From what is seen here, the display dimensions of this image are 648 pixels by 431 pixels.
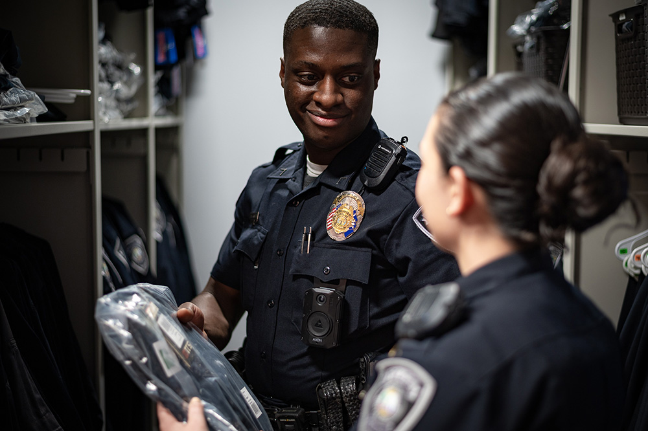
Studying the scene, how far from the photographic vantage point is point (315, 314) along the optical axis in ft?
4.11

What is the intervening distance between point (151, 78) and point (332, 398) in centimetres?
164

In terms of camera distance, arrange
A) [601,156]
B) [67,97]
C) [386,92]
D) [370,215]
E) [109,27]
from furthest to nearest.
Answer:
[109,27]
[386,92]
[67,97]
[370,215]
[601,156]

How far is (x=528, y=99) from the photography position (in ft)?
2.25

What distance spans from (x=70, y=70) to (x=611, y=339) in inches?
59.3

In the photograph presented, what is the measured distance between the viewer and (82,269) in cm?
171

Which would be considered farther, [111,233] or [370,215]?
[111,233]

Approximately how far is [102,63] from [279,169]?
0.93 metres

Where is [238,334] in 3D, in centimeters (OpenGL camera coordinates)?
(-22, -31, -155)

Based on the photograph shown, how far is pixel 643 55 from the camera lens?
4.30ft

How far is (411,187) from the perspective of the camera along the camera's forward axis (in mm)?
1271

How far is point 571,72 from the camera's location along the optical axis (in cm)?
152

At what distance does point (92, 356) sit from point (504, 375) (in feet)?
4.67

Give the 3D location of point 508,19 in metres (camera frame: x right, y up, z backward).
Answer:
(0.67, 0.72, -2.19)

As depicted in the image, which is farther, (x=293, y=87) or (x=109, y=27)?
(x=109, y=27)

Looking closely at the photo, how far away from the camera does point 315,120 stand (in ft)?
4.26

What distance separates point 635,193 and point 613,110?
0.76ft

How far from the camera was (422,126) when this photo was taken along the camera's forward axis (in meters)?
1.97

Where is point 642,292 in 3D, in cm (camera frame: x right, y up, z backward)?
(72, -17, -135)

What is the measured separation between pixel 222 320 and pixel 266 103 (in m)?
1.17

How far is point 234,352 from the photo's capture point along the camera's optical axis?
4.82 feet

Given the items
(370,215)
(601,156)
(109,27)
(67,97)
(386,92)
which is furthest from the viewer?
(109,27)

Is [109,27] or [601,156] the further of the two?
[109,27]
